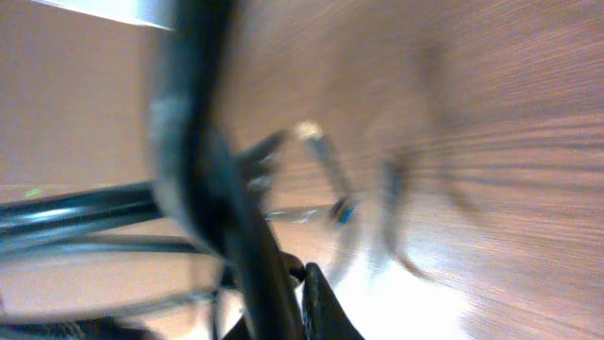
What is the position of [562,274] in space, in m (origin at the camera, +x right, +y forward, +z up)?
(0.137, 0.158, -0.055)

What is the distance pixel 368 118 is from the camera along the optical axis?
272 mm

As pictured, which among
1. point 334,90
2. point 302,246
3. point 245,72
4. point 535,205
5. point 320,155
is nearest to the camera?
point 535,205

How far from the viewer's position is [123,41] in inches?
30.58

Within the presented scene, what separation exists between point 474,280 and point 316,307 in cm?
17.5

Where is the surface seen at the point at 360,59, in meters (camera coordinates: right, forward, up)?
(0.056, 0.281, 0.100)

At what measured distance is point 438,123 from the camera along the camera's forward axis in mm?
216

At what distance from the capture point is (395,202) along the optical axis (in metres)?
0.247

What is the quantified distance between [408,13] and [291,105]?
17.9 centimetres

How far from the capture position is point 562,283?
158 millimetres

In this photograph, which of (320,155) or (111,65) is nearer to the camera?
(320,155)

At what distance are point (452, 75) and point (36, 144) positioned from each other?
82.9 cm

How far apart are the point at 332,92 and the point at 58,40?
29.24 inches

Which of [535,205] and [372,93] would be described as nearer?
[535,205]

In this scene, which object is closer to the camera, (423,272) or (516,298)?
(516,298)

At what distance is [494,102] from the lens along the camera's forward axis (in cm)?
18.5

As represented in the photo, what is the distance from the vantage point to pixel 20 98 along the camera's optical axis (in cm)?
66.1

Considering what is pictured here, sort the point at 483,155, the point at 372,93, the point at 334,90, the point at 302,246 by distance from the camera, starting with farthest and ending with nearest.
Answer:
1. the point at 302,246
2. the point at 334,90
3. the point at 372,93
4. the point at 483,155

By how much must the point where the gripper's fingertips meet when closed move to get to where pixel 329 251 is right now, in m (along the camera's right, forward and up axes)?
(0.032, 0.225, -0.052)

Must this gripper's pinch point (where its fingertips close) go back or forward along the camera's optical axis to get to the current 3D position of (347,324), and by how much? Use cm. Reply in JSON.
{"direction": "back", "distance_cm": 3.5}

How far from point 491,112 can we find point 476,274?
0.102 metres

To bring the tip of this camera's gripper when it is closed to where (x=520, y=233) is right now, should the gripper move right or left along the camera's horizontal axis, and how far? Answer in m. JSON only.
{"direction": "right", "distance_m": 0.127}

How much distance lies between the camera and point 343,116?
0.300 metres

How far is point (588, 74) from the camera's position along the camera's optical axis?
149mm

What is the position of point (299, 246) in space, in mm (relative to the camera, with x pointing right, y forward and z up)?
(0, 366, -92)

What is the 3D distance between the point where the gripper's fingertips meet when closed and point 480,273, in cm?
15.3

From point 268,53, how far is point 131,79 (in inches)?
20.72
